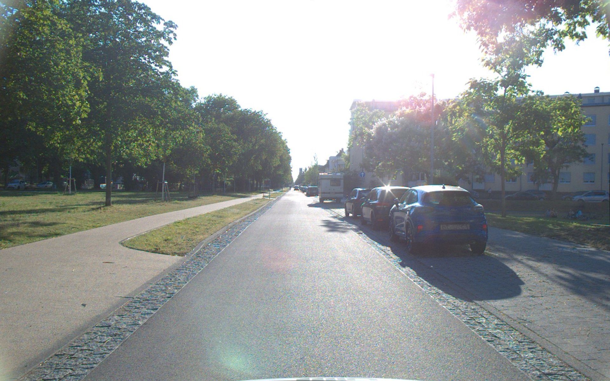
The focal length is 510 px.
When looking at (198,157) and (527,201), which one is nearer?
(198,157)

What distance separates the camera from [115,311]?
6523 millimetres

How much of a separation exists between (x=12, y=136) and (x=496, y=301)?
56407mm

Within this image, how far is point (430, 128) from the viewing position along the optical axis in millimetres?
30554

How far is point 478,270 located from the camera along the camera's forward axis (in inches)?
373

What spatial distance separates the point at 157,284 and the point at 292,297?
8.00 ft

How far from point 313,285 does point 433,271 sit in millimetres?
2830

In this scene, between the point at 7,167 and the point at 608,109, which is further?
the point at 608,109

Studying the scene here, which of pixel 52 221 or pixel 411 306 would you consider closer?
pixel 411 306

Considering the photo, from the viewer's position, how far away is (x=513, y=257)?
1094 cm

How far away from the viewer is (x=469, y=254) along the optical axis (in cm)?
1171

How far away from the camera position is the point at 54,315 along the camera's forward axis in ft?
19.8

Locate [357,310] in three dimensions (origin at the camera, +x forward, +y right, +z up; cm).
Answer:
(624, 58, -143)

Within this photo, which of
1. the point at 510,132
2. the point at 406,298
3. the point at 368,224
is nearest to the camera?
the point at 406,298

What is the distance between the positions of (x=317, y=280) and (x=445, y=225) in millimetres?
4441

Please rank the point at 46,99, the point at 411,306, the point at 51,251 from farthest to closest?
the point at 46,99 > the point at 51,251 > the point at 411,306

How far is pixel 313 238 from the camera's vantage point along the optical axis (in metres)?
14.8

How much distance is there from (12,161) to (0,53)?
156ft

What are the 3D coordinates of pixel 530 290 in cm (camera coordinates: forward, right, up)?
(773, 332, -149)

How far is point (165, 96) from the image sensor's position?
2290cm

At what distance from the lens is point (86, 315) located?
614 centimetres

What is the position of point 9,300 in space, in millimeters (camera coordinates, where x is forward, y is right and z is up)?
(6572, -3854, -1380)

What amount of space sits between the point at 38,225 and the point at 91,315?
32.2 ft
